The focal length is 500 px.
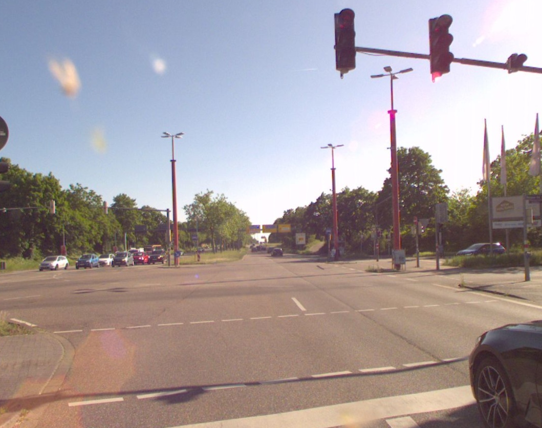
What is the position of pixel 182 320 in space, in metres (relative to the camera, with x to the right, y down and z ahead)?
(-1.98, 2.35, 10.76)

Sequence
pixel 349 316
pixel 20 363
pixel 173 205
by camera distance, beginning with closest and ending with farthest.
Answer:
pixel 20 363 < pixel 349 316 < pixel 173 205

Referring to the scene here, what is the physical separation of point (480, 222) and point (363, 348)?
69.2 m

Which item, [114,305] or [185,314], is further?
[114,305]

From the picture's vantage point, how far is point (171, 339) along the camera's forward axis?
340 inches

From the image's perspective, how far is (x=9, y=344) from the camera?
26.7 feet

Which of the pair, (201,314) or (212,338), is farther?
(201,314)

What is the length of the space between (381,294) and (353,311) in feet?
14.4

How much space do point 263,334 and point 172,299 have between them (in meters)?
7.05

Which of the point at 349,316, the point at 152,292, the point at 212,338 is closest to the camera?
the point at 212,338

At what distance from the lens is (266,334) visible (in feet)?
29.4

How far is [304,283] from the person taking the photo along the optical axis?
20810mm

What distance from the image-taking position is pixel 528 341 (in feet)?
11.8

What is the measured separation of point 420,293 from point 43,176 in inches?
2394

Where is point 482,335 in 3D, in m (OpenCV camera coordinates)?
(1.76, 1.02, 4.28)

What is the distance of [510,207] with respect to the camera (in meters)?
35.7

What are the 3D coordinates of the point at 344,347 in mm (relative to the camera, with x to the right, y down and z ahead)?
(1106, 2040, 7613)

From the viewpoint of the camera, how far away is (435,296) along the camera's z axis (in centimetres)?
1530

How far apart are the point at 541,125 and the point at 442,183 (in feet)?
107

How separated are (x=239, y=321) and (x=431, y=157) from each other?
6365 centimetres

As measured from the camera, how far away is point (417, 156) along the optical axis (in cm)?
6759

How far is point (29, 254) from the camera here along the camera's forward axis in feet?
215

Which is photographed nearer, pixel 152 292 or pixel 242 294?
pixel 242 294
